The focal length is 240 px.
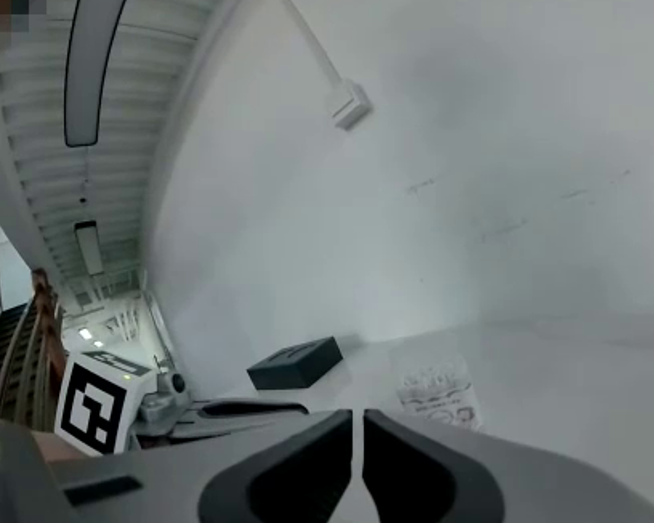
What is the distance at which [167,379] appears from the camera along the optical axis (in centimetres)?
17.8

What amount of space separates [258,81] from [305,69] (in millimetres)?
239

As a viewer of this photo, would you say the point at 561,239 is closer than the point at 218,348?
Yes

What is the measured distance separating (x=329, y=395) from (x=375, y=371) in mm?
104

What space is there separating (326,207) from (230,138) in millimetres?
597

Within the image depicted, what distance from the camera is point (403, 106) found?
1.552ft

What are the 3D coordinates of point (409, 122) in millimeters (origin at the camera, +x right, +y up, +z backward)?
(169, 302, -471)

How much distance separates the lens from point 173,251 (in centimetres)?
165.8

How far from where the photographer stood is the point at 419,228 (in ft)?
1.64

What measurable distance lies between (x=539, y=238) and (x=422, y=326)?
316 millimetres

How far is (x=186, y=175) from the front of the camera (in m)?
1.29

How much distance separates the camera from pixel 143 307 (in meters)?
3.39

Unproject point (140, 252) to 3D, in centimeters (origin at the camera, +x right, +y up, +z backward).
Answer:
(-239.7, 16.3, -278.1)

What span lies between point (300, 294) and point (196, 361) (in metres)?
1.72

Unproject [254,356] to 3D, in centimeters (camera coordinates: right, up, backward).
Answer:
(-36.6, -45.9, -112.0)

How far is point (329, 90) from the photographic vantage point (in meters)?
0.59

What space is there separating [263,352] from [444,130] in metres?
1.05

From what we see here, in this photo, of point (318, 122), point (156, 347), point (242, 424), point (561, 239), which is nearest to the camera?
point (242, 424)

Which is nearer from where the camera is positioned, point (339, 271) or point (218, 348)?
point (339, 271)

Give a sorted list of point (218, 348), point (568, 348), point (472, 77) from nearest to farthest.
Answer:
point (568, 348) < point (472, 77) < point (218, 348)

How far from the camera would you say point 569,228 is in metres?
0.30

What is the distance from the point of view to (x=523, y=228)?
14.16 inches

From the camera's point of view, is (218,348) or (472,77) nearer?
(472,77)
